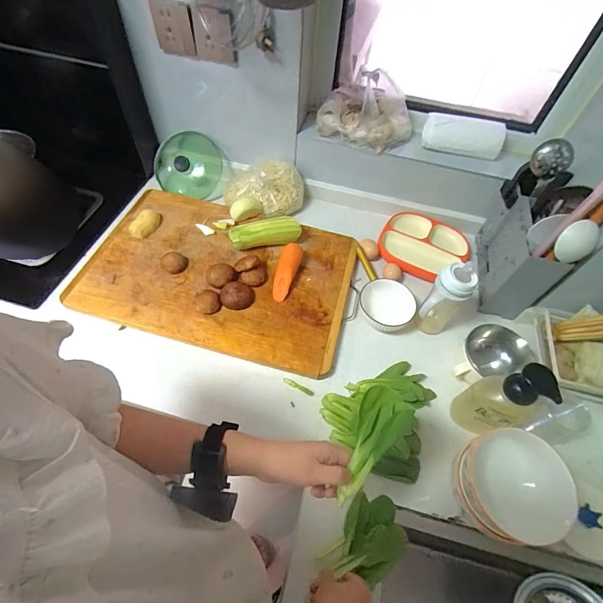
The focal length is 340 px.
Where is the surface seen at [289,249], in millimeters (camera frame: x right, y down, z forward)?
(-25, -109, 726)

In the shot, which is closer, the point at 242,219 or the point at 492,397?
the point at 492,397

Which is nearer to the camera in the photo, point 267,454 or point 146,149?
point 267,454

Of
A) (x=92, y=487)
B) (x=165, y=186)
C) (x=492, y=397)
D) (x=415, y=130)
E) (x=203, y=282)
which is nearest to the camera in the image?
(x=92, y=487)

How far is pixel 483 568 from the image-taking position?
653 mm

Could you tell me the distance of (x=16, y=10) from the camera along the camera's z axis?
69.4cm

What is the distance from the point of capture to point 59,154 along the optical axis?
3.366 feet

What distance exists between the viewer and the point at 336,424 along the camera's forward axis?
1.948 ft

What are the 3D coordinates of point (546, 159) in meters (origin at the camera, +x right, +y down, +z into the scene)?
(0.458, -0.266, 0.642)

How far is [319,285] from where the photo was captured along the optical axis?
73.8cm

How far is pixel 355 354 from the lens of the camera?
0.69 meters

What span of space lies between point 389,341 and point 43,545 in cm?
60.8

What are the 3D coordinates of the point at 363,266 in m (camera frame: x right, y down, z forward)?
(0.146, -0.082, 0.814)

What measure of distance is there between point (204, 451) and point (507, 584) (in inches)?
25.72

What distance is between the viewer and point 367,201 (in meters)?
0.92

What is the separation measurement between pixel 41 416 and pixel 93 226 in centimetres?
73.1

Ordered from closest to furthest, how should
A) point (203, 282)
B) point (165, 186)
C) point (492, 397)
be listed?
point (492, 397) → point (203, 282) → point (165, 186)

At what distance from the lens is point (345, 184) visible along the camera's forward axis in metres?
0.94

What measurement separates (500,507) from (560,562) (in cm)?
15.6

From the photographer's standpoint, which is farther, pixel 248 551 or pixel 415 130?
pixel 415 130

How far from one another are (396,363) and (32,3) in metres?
1.01

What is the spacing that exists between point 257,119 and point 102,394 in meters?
1.01

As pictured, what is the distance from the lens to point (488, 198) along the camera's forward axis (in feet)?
3.02
